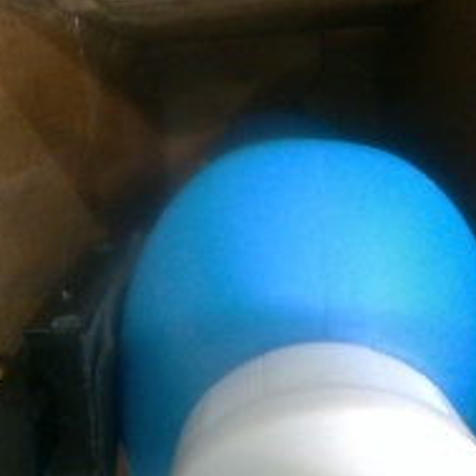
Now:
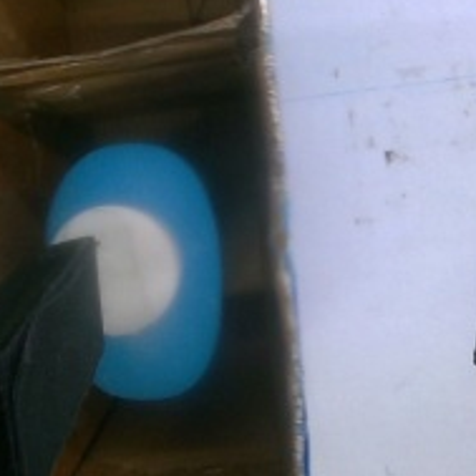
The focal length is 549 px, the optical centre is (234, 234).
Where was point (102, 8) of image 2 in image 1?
out of view
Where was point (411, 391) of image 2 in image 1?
out of view
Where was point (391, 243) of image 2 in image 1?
out of view
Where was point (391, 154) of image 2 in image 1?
out of view
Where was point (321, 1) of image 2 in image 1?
out of view
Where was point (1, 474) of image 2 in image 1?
on the gripper
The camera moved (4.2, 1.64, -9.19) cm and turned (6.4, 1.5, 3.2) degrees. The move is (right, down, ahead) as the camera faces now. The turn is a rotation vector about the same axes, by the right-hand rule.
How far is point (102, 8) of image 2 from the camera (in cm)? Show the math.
Match in image 1: out of view, so can't triangulate
Depth: about 30.9 cm
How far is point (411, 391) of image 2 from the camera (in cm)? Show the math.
Match in image 1: out of view, so can't triangulate
Depth: about 34.0 cm
